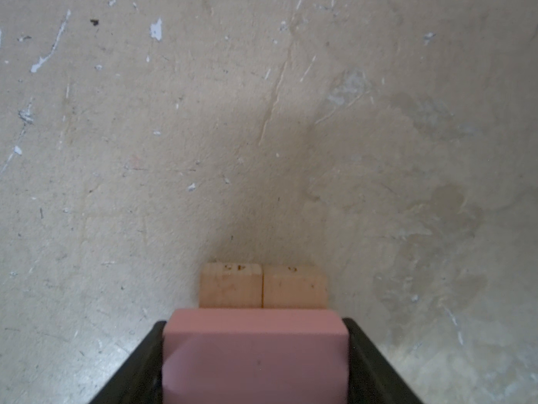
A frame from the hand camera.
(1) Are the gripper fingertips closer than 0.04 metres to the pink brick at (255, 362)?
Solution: Yes.
